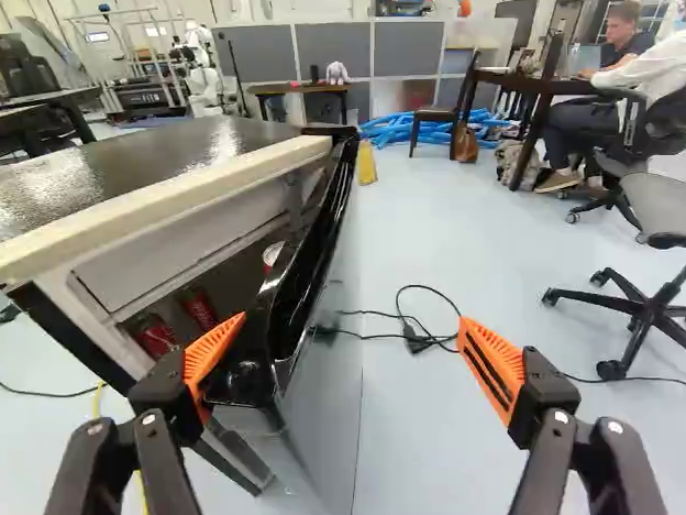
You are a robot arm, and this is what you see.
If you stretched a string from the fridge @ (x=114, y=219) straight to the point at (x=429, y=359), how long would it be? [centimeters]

98.9 centimeters

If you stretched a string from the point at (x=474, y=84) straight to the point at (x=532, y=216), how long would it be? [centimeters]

156.5 centimeters

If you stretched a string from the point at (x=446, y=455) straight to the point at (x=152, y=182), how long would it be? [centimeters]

93.7 centimeters

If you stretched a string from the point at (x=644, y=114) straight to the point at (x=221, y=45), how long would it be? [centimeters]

328.5 centimeters

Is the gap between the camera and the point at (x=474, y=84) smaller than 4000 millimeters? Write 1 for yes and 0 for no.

1

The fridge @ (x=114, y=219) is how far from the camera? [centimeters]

25.5 centimeters

